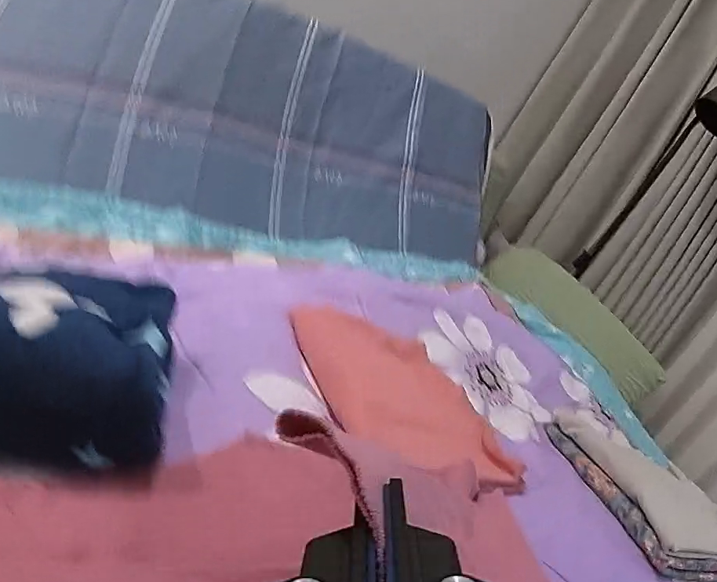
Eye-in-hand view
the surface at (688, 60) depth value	105.8 centimeters
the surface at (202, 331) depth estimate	45.9 centimeters
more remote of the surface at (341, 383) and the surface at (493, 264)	The surface at (493, 264)
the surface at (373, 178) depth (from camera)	102.3 centimeters
